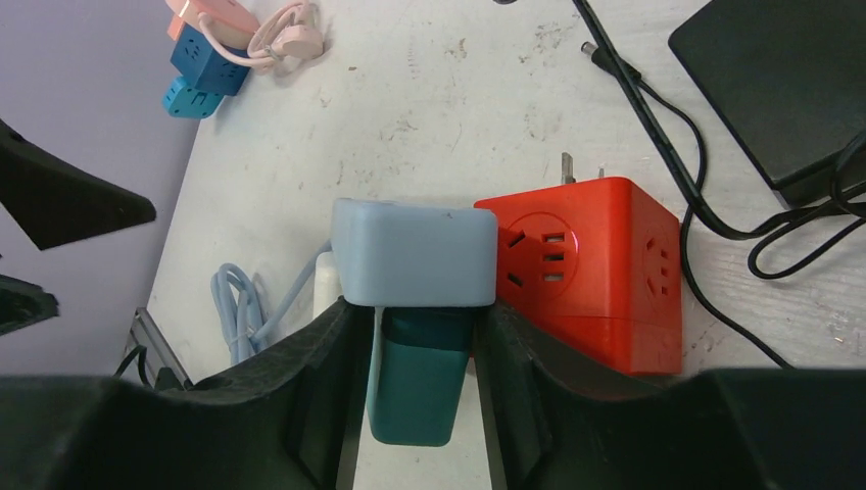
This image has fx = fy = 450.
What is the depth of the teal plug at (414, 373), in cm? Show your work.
Actual size ≈ 2.7 cm
Opposite edges: (371, 368), (462, 380)
Apparent size = sqrt((462 - 371)^2 + (380 - 368)^2) = 92 px
Depth = focal length * actual size / apparent size = 450 * 2.7 / 92 = 13.2 cm
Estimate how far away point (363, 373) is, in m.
0.128
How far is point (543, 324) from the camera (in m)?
0.134
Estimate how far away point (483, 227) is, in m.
0.119
